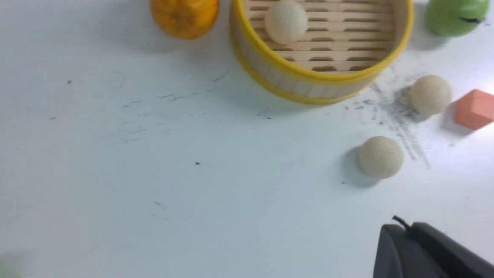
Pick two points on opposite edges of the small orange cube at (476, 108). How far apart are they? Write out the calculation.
Physical size ≈ 5.2 cm
Opposite edges: (473, 129), (479, 90)
Size in pixels = √((479 − 473)² + (129 − 90)²) = 39 px
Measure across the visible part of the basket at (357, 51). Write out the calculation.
Physical size ≈ 19.9 cm
Opposite edges: (234, 50), (401, 50)
Size in pixels = 401 − 234 = 167 px
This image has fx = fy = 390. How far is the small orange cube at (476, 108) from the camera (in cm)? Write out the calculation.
Depth = focal length × physical size / size in pixels = 390 × 5.2 / 39 = 52.0 cm
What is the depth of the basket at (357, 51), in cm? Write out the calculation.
Depth = focal length × physical size / size in pixels = 390 × 19.9 / 167 = 46.5 cm
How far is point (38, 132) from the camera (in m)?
0.43
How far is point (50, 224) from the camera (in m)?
0.40
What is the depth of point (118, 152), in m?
0.44
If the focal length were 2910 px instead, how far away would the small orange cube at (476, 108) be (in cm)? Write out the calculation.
Depth = focal length × physical size / size in pixels = 2910 × 5.2 / 39 = 388.0 cm
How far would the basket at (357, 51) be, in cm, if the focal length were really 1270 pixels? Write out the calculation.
Depth = focal length × physical size / size in pixels = 1270 × 19.9 / 167 = 151.3 cm
